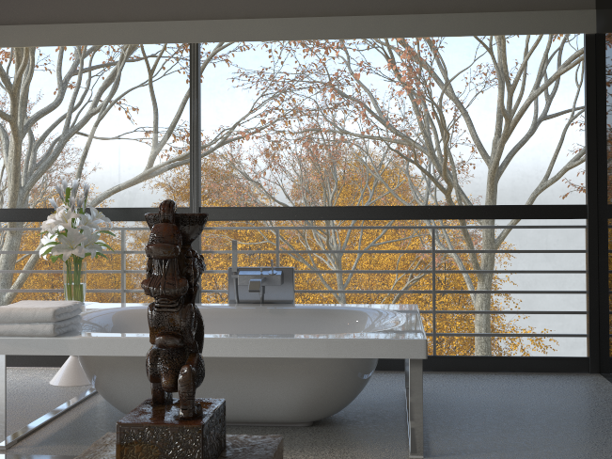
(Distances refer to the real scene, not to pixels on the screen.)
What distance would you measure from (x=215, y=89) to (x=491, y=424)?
4.42m

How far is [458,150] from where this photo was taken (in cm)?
722

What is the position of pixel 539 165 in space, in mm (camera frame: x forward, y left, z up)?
(7233, -2036, 563)

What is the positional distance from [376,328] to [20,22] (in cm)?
326

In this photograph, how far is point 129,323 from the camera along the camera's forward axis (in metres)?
4.77

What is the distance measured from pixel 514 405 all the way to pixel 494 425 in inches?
17.7

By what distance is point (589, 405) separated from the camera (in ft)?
14.7

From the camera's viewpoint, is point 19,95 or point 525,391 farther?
point 19,95

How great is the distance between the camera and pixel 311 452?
368 centimetres

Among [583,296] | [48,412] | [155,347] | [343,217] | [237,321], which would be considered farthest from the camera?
[583,296]

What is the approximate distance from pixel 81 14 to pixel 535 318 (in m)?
4.35

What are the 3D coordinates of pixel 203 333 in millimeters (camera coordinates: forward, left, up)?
(1247, 152, -154)

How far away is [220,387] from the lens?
12.9 feet

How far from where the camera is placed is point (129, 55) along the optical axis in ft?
61.7

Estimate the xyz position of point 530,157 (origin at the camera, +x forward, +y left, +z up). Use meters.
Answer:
(7.27, -1.97, 0.63)

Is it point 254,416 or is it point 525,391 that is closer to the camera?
point 254,416

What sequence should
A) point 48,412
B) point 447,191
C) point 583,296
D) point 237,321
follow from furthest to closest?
point 447,191, point 583,296, point 237,321, point 48,412

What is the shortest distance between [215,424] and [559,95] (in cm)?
675

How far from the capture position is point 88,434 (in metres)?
4.02

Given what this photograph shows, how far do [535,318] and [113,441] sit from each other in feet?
20.2

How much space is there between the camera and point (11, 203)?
17108mm

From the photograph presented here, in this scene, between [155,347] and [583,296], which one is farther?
[583,296]

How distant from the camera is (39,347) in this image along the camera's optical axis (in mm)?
3743
